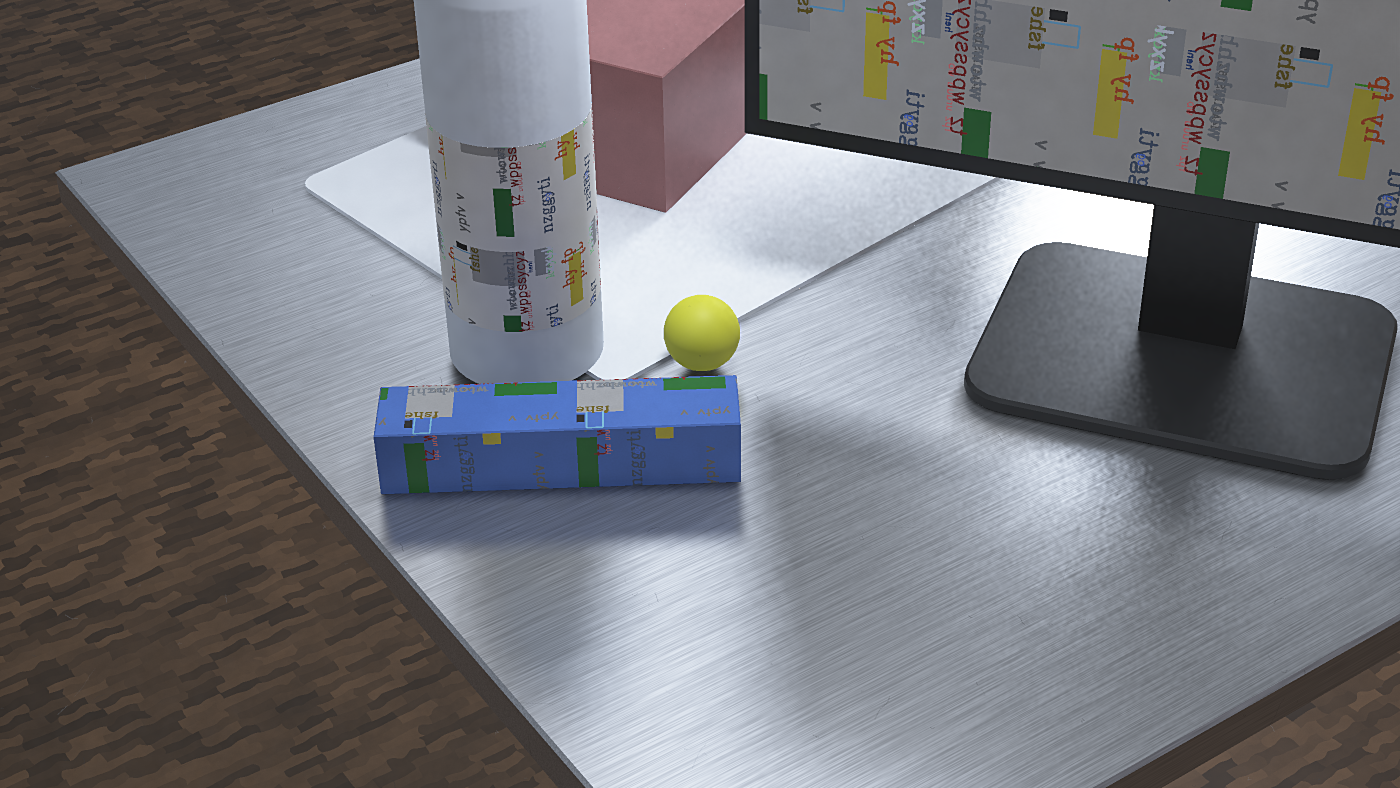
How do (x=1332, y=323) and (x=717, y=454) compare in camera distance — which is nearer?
(x=717, y=454)

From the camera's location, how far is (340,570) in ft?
7.343

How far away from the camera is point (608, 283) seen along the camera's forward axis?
128.9 cm

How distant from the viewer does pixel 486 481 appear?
44.61 inches

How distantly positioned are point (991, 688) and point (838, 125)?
1.161ft

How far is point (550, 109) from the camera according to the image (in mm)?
1107

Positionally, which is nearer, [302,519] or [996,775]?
[996,775]

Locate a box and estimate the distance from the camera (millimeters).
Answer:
[558, 434], 1116 millimeters

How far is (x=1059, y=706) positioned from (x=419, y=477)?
1.154 ft

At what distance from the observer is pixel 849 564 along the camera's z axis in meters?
1.086

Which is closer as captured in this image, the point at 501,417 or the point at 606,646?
the point at 606,646

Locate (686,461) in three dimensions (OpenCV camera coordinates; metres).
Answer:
(-0.007, 0.035, 1.130)

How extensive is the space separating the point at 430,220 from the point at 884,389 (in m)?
0.324

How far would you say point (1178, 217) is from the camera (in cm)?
117.8

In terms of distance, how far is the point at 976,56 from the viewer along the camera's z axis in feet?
3.792

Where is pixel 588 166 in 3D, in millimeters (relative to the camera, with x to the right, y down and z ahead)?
(-59, -121, 1152)

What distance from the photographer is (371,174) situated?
1395 mm

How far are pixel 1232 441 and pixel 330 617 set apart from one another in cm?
124.0

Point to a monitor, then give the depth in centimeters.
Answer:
[1163,137], 114.3 centimeters
